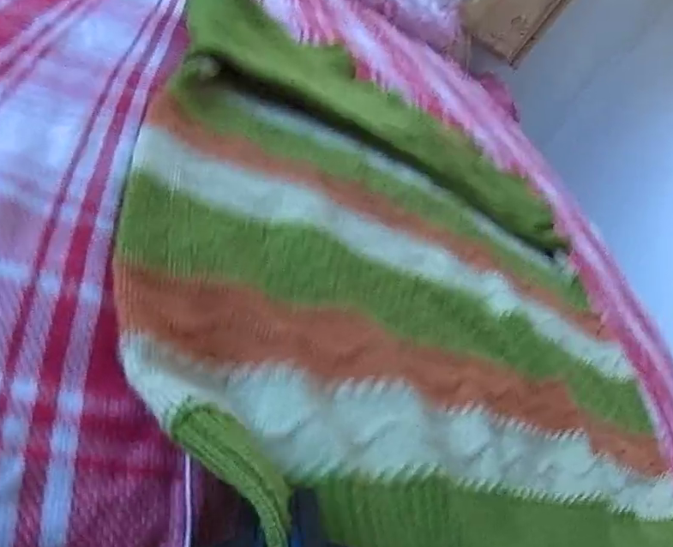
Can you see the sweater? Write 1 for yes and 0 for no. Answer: 1
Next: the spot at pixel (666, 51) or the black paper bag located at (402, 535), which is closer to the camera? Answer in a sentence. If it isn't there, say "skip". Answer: skip
